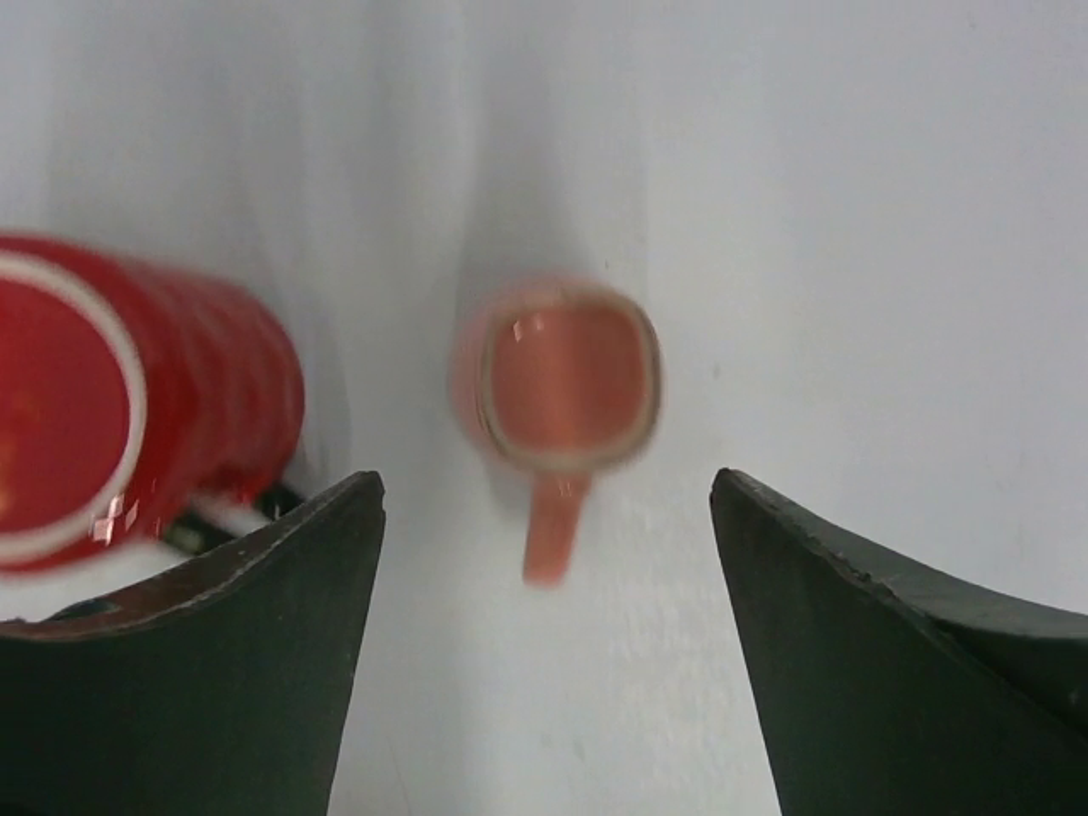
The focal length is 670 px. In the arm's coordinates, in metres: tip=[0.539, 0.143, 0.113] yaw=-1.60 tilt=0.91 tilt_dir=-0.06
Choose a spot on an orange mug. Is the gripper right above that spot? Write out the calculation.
Orange mug: pixel (556, 361)
Going straight down, the gripper lands at: (545, 483)
Error right in the image ≈ 0.002 m
Error up in the image ≈ 0.029 m
Image right, in the arm's axes = (cos(yaw), sin(yaw)) = (cos(-1.60), sin(-1.60)) = (-0.029, -1.000)
Image up, in the arm's axes = (-sin(yaw), cos(yaw)) = (1.000, -0.029)
Move = error right × image right + error up × image up = 0.002 × (-0.029, -1.000) + 0.029 × (1.000, -0.029) = (0.029, -0.003) m
Target = tip + move = (0.539, 0.143) + (0.029, -0.003) = (0.568, 0.140) m
Length of the move = √(0.029² + (-0.003)²) = 0.029 m
Lined up (within 0.02 m)? 0.029 ≥ 0.02, so no
